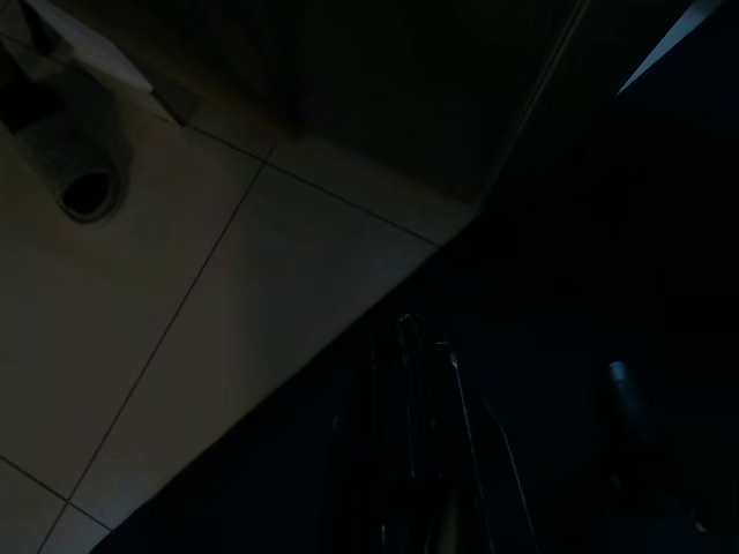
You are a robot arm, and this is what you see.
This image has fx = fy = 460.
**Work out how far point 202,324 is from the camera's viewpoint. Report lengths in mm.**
714 millimetres

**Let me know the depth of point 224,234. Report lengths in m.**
0.730 metres

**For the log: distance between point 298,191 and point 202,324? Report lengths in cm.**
25.7 centimetres

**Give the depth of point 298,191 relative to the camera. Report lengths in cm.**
73.0 centimetres

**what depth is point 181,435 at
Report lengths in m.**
0.689 metres

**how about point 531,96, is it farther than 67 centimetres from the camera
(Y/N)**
N

